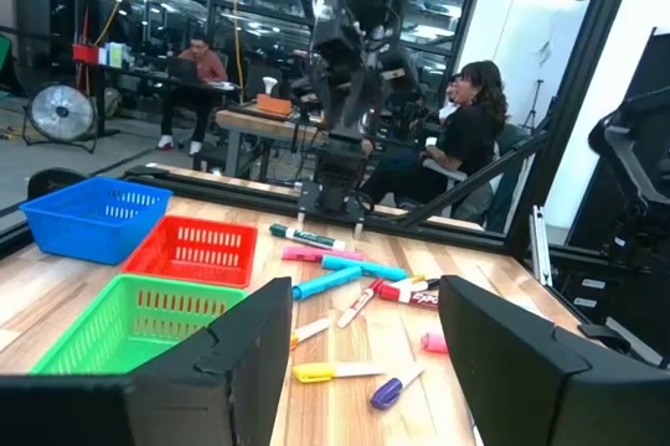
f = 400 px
Splitting the image down the middle and listing items per half, on which half's list, right or left, does the red basket at 194,249 not appear? right
If you had to point to where the red basket at 194,249 isn't, would you point left or right of centre? right
